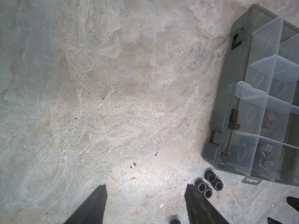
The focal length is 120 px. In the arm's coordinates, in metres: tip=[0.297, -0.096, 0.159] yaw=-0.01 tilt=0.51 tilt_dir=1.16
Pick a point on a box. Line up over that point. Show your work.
Box: pixel (225, 92)
Where the gripper would land: (128, 147)
Gap right in the image ≈ 0.193 m
Gap up in the image ≈ 0.099 m
Image right, in the arm's axes = (cos(yaw), sin(yaw)) = (cos(-0.01), sin(-0.01)) = (1.000, -0.010)
Image up, in the arm's axes = (-sin(yaw), cos(yaw)) = (0.010, 1.000)
Move = gap right * image right + gap up * image up = 0.193 * (1.000, -0.010) + 0.099 * (0.010, 1.000) = (0.194, 0.097) m
Goal = tip + move = (0.297, -0.096) + (0.194, 0.097) = (0.491, 0.001) m
Length of the move = sqrt(0.194^2 + 0.097^2) = 0.217 m
Lined up to begin with (within 0.02 m)? 0.217 >= 0.02, so no
